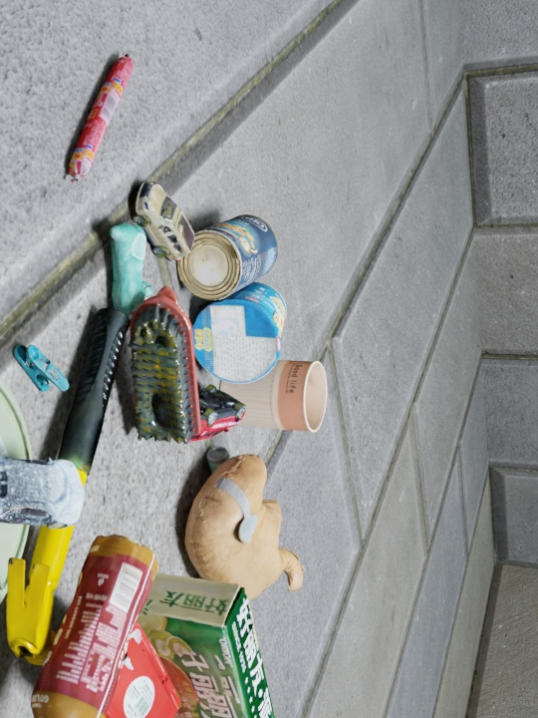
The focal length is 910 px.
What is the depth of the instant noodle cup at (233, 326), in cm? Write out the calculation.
Opposite edges: (251, 284), (251, 383)
Actual size ≈ 11.1 cm
Size in the image = 383 − 284 = 99 px
Distance from the camera = focal length × actual size ÷ size in the image = 910 × 11.1 ÷ 99 = 102.0 cm
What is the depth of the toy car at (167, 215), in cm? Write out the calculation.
Opposite edges: (139, 184), (185, 256)
Actual size ≈ 8.3 cm
Size in the image = √((185 − 139)² + (256 − 184)²) = 85 px
Distance from the camera = focal length × actual size ÷ size in the image = 910 × 8.3 ÷ 85 = 88.9 cm
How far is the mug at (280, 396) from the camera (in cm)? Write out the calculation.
Opposite edges: (220, 387), (327, 391)
Actual size ≈ 12.7 cm
Size in the image = √((327 − 220)² + (391 − 387)²) = 107 px
Distance from the camera = focal length × actual size ÷ size in the image = 910 × 12.7 ÷ 107 = 108.0 cm
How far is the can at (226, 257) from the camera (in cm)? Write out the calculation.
Opposite edges: (180, 281), (272, 229)
Actual size ≈ 11.3 cm
Size in the image = √((272 − 180)² + (281 − 229)²) = 106 px
Distance from the camera = focal length × actual size ÷ size in the image = 910 × 11.3 ÷ 106 = 97.0 cm
